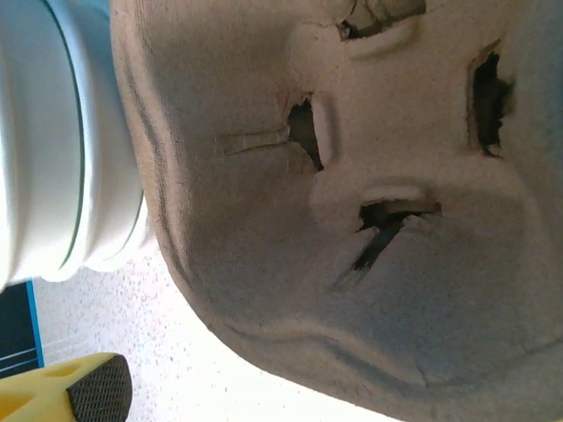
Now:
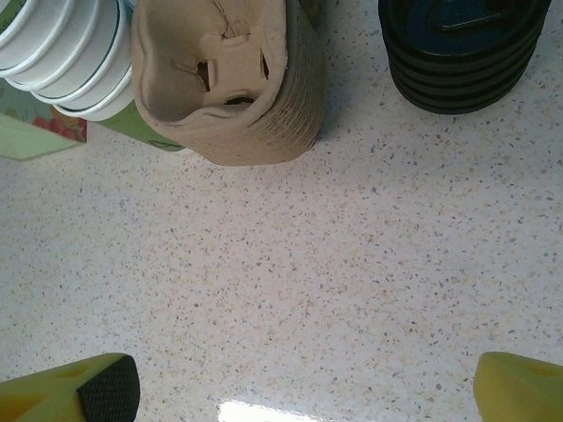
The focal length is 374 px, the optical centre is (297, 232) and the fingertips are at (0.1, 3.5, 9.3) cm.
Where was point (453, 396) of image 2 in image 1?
out of view
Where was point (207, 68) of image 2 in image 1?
[310, 115]
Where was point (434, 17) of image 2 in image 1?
out of view
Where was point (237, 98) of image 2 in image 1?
[398, 204]
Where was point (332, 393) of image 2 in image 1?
out of view
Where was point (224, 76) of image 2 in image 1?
[356, 139]
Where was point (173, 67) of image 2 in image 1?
[231, 151]
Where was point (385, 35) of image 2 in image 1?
out of view
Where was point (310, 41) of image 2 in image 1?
out of view
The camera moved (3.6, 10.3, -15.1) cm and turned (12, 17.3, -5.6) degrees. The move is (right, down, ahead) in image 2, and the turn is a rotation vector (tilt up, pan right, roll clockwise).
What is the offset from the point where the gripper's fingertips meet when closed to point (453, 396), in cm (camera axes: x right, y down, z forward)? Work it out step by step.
In image 1: out of view, so can't triangulate
Depth by eye ≈ 24.4 cm
Right of the camera ≈ 10.3 cm
Down from the camera ≈ 10.8 cm
Offset = (right, down, depth) - fingertips = (10.3, 10.8, 24.4) - (0.1, 3.5, 9.3) = (10.2, 7.3, 15.1) cm
If I closed now, would that point be between the fingertips? no
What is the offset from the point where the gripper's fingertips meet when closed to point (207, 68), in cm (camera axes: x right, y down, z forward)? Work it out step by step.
In image 1: (310, 115)
Lens distortion: small
Without the rotation = (310, 115) rotated by (-12, -17.3, 5.6) degrees = (204, 191)
Disparity in y = 191 - 68 = 123 px
Pixels from centre = 191 - 232 = -41 px
Depth = (focal length · move down - pixels from centre · move ahead) / disparity = (374 · 10.3 - (-41) · (-15.1)) / 123 = (3852.2 - 619.1) / 123 = 3233.1 / 123 = 26.3 cm
Right of the camera ≈ -6.4 cm
Down from the camera ≈ -11.7 cm
Offset = (right, down, depth) - fingertips = (-6.4, -11.7, 26.3) - (0.1, 3.5, 9.3) = (-6.5, -15.2, 17.0) cm
If I closed now, would that point be between the fingertips? no
